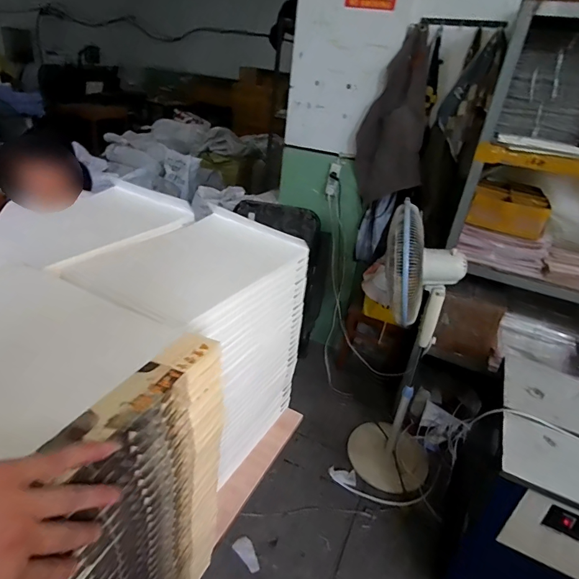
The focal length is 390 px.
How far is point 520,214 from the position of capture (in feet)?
4.83

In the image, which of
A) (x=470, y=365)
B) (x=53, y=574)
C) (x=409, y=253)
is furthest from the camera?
(x=470, y=365)

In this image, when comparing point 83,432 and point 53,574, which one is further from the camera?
point 83,432

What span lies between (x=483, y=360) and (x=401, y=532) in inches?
30.86

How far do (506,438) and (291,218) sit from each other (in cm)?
138.1

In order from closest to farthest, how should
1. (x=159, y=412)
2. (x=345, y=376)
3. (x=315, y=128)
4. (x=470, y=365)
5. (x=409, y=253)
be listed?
1. (x=159, y=412)
2. (x=409, y=253)
3. (x=470, y=365)
4. (x=315, y=128)
5. (x=345, y=376)

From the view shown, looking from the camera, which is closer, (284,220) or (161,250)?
(161,250)

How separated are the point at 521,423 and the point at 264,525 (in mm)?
1005

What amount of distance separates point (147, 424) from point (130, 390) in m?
0.04

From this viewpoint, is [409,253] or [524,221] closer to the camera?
[409,253]

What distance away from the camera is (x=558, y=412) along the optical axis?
3.969ft

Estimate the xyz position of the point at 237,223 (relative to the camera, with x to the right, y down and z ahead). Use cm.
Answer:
(-11.7, -14.8, 88.2)

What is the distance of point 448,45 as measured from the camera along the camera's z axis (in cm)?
162.9

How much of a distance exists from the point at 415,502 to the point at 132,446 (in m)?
1.58

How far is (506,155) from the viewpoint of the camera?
53.70 inches

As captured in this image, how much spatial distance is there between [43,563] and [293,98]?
79.79 inches

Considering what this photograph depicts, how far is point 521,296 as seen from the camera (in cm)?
172.4

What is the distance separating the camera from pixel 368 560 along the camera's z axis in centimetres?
143.8

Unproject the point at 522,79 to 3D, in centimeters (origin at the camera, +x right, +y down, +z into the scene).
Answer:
(82.4, -74.5, 139.7)

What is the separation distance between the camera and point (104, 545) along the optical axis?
1.217 ft

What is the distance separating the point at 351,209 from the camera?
6.651 ft

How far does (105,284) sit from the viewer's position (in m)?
0.71

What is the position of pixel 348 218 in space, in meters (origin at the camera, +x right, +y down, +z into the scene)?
(0.309, -0.367, 2.053)
